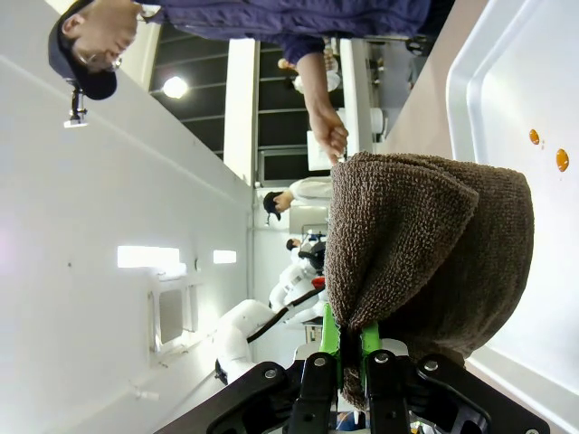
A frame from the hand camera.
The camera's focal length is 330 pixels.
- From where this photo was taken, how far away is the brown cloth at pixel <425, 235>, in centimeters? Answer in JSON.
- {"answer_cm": 10.3}
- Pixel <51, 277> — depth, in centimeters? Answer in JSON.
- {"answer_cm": 158.0}
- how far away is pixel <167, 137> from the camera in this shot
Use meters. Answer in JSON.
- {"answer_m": 3.019}
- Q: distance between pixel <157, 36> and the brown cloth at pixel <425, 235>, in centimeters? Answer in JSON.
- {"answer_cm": 759.5}
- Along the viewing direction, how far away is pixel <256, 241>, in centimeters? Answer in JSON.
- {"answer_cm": 566.8}
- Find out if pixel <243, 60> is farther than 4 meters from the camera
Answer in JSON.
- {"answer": true}
